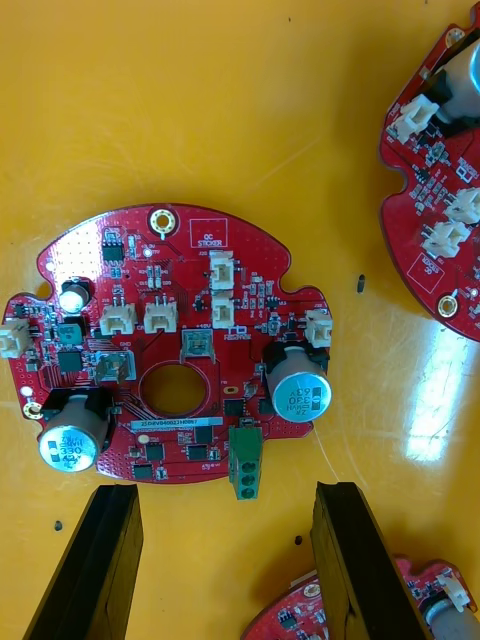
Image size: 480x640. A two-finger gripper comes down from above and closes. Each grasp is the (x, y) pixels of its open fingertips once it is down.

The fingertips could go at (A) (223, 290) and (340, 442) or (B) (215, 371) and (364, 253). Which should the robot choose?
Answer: A

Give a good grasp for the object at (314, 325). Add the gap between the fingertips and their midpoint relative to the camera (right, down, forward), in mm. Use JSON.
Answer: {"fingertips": [[225, 354], [362, 358]], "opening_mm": 40, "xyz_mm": [18, 13, 110]}

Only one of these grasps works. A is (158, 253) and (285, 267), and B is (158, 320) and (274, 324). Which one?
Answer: A

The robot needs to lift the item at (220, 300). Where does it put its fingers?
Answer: [[163, 264], [281, 281]]

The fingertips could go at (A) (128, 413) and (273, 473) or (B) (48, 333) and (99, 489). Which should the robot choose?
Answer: B

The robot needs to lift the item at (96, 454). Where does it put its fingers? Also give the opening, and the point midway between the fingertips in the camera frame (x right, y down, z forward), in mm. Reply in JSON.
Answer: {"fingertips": [[13, 420], [149, 416]], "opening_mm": 39, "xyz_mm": [-43, 31, 113]}

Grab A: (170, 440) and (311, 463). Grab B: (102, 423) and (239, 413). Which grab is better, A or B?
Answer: A

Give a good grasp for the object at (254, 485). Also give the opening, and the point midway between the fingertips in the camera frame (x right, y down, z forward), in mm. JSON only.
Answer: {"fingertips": [[193, 448], [289, 456]], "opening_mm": 31, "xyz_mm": [4, 45, 123]}

